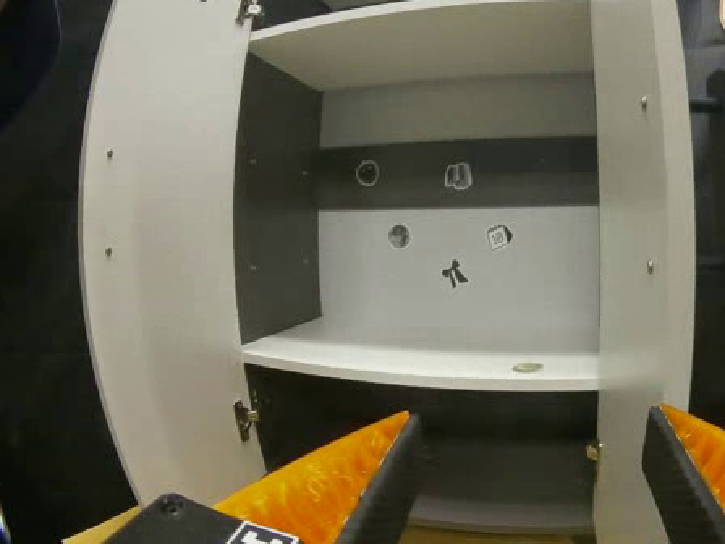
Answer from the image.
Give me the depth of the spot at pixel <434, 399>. 75.4 cm.
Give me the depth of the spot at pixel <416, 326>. 79.7 cm.
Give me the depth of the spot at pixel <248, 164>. 66.1 cm.
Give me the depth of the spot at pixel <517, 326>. 72.2 cm.
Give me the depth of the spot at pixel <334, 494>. 10.9 cm.
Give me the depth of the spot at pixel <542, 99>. 66.5 cm.
